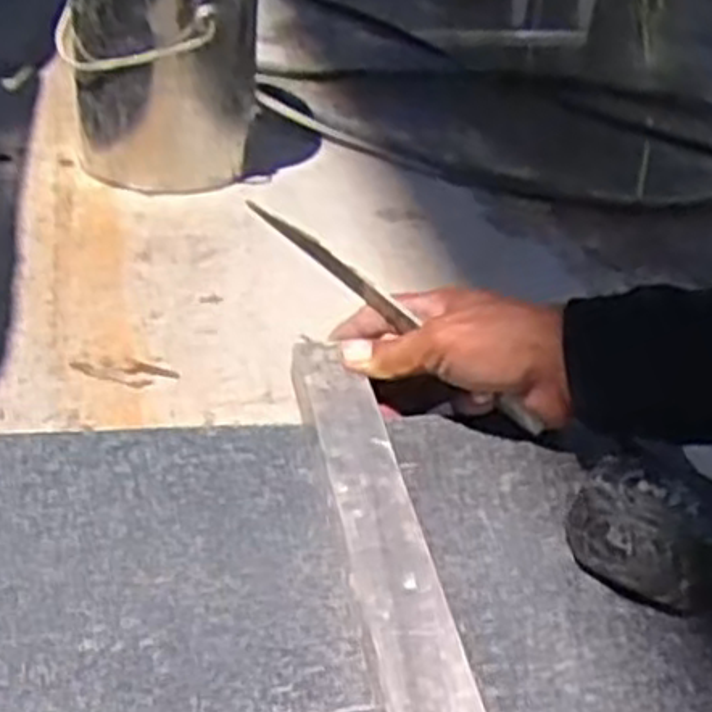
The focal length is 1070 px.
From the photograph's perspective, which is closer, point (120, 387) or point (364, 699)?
point (364, 699)

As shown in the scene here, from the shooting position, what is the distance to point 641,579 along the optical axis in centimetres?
50.5

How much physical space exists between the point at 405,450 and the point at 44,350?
0.28m

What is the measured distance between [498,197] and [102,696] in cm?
67.8

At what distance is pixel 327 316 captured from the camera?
0.78 m

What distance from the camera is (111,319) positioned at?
0.78 metres

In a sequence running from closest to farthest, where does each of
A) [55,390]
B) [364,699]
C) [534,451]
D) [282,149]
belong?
[364,699] < [534,451] < [55,390] < [282,149]

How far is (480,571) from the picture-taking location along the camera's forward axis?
52.8 centimetres

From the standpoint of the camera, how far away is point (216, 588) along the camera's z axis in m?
0.50

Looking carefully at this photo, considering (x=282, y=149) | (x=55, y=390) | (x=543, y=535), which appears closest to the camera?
(x=543, y=535)

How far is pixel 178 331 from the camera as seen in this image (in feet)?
2.52

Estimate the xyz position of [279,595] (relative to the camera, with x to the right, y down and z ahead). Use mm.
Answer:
(-36, 113, 505)

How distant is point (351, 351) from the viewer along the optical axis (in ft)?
2.04

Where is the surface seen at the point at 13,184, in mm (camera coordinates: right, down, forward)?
(-310, -155, 972)

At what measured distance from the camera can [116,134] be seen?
956 millimetres

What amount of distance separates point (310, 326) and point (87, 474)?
25.1 cm

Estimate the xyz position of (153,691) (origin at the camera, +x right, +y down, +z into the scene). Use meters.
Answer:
(-0.086, 0.143, 0.450)

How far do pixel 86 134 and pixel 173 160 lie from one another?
8.7cm

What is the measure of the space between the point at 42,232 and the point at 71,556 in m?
0.45

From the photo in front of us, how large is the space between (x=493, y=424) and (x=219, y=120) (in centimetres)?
47.2

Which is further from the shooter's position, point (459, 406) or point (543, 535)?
point (459, 406)

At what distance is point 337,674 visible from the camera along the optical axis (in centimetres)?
46.7

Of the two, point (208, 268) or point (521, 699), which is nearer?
point (521, 699)
